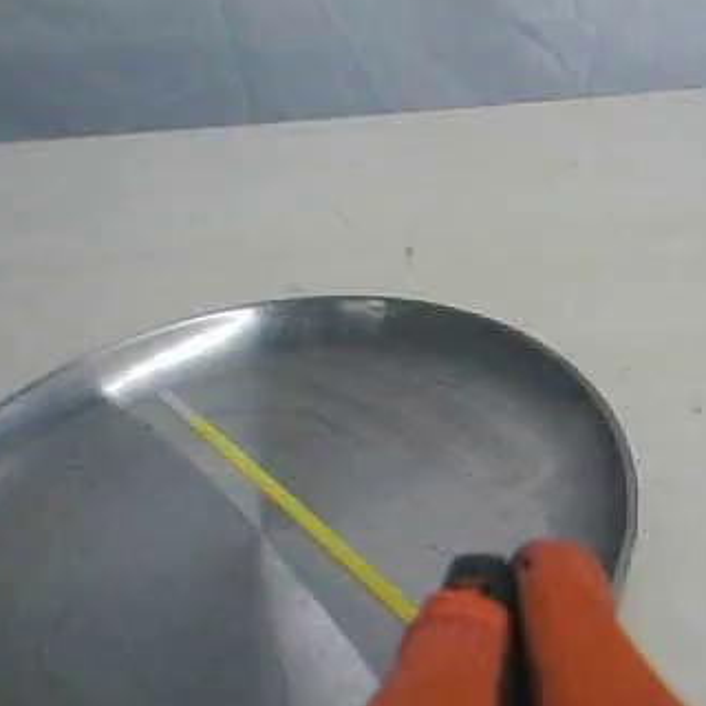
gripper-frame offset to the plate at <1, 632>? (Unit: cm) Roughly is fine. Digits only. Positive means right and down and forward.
[-16, 13, 20]
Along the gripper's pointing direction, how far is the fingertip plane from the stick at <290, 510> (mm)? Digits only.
238
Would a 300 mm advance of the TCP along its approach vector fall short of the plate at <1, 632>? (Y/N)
N
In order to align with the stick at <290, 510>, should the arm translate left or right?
left
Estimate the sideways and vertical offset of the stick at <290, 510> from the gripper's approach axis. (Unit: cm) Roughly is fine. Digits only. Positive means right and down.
[-7, 11]
